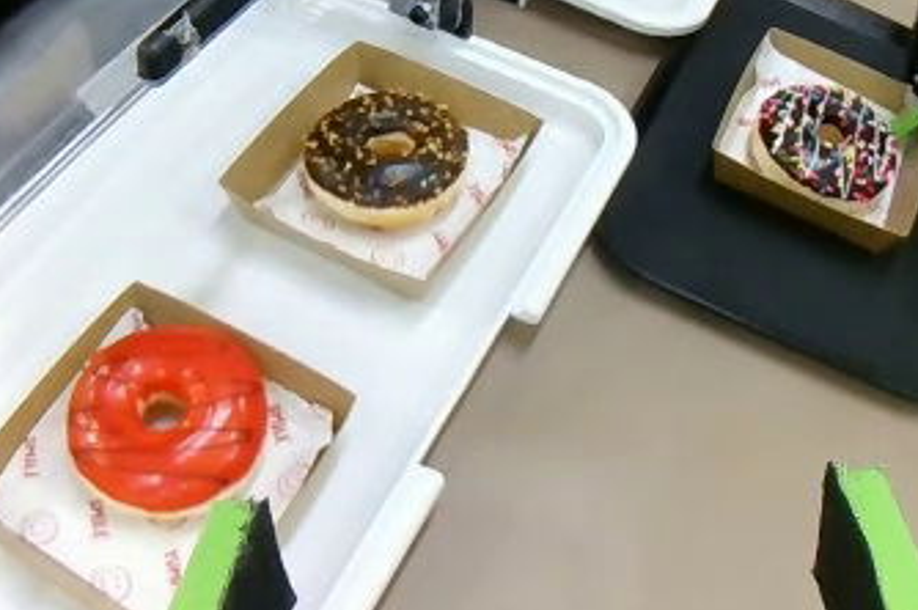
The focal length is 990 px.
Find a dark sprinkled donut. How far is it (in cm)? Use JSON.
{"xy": [388, 149], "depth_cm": 54.1}
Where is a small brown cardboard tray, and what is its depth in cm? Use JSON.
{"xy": [265, 163], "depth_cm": 52.9}
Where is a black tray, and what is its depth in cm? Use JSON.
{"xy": [908, 317], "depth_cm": 54.9}
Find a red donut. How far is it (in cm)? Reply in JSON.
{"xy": [169, 410], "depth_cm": 42.0}
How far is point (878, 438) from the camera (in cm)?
49.9
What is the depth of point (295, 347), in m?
0.480
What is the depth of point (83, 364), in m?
0.445
